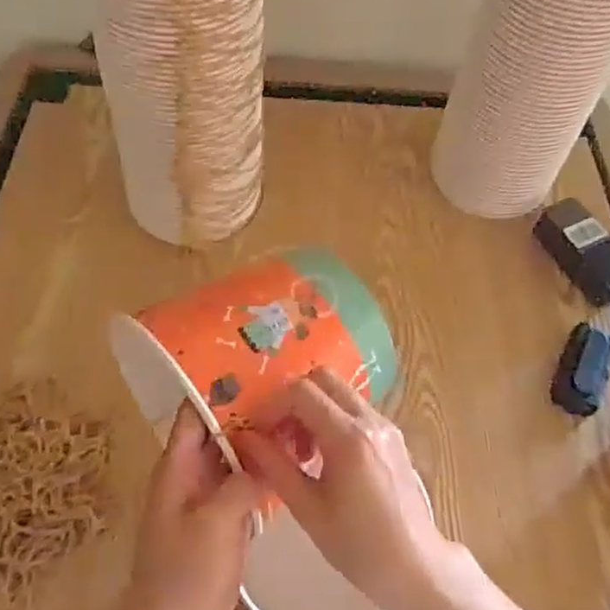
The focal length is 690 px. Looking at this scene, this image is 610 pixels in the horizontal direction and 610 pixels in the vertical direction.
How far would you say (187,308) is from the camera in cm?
42.6

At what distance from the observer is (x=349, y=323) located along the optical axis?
0.47m

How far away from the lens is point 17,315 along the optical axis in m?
0.79

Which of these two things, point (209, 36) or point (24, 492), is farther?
point (24, 492)

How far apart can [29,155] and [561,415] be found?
28.14 inches

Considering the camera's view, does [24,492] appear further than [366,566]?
Yes

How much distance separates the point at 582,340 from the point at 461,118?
303mm

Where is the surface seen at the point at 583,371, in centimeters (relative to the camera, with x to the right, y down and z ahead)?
(31.5, 6.9, 78.9)

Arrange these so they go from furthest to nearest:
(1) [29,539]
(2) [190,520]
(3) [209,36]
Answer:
(1) [29,539] → (3) [209,36] → (2) [190,520]

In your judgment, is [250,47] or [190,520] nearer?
[190,520]

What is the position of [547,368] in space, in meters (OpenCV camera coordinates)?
(0.280, 0.067, 0.807)

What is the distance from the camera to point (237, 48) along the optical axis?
607mm

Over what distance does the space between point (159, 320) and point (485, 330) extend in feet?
1.70

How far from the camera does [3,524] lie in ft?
2.13

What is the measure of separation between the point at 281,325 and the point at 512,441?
1.460ft

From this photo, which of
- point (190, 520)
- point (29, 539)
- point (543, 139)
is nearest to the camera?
point (190, 520)

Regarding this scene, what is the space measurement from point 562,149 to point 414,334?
28.9 centimetres

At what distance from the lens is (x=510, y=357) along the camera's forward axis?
0.82 meters

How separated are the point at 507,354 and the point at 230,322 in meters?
0.49

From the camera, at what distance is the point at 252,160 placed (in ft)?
2.53

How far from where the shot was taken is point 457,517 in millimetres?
723

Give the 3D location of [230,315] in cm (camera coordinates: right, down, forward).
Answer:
(-4.5, 0.3, 41.8)

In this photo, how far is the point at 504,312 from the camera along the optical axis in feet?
2.77
